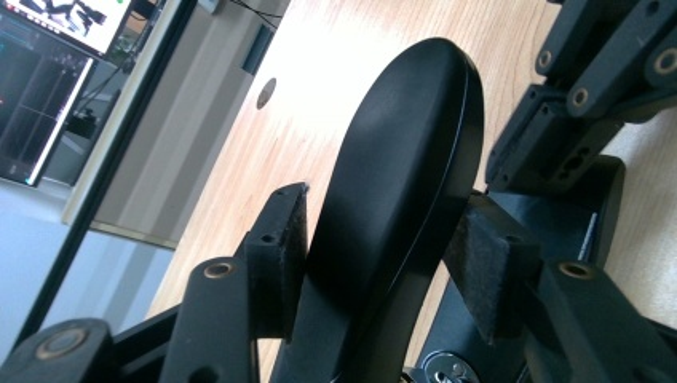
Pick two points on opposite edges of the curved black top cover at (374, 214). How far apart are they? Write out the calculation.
Physical size ≈ 3.1 cm
Endpoints: (326, 200), (449, 238)
Apparent size = √((449 - 326)² + (238 - 200)²) = 129 px
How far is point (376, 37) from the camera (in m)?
0.307
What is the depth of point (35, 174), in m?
1.436
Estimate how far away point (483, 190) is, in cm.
17.4
